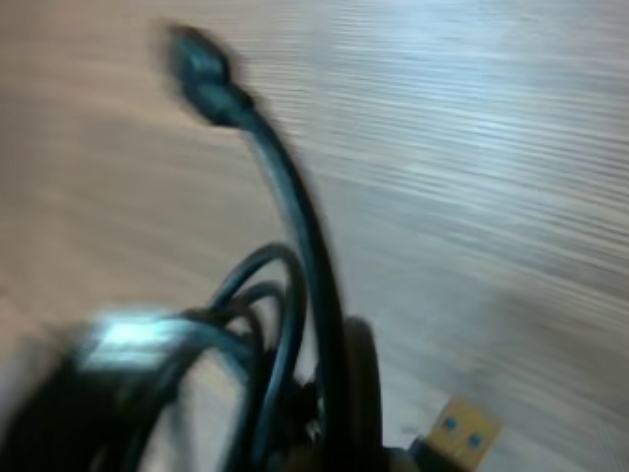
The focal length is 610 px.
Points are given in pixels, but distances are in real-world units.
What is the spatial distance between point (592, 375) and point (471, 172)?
92 mm

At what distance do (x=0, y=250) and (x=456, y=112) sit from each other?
56.1 centimetres

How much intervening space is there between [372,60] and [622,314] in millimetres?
158

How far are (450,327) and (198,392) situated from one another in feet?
0.65

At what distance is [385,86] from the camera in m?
0.28

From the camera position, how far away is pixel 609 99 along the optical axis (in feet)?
0.68

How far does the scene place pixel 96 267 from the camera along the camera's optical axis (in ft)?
1.61

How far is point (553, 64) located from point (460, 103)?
0.136ft

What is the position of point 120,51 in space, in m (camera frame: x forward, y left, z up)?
(0.461, 0.142, 0.136)

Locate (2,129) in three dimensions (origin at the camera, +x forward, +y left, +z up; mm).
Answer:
(642, 318, 109)

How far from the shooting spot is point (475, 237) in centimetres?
24.5

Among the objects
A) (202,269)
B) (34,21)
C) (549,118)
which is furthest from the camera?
(34,21)

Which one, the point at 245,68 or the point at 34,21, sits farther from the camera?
the point at 34,21

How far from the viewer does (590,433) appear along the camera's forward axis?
21.0cm

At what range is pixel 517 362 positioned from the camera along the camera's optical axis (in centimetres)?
23.1

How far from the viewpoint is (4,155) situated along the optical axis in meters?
0.64

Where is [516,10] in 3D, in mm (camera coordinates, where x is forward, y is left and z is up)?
(233, -79, 88)

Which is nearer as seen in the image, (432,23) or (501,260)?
(501,260)

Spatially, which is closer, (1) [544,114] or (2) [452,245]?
(1) [544,114]

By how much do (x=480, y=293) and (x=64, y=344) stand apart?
41.6 centimetres

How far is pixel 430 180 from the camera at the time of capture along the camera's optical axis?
0.858ft

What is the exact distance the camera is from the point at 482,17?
0.24 metres

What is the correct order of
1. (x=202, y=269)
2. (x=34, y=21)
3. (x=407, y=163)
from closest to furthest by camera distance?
(x=407, y=163), (x=202, y=269), (x=34, y=21)
